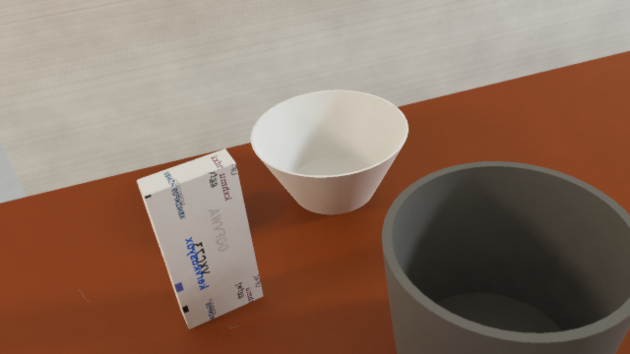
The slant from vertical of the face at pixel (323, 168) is 90°.
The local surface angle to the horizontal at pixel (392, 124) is 65°.
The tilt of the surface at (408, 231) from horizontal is 86°.
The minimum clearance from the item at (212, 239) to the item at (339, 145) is 49 mm.
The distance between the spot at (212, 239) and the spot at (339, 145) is 171 mm.
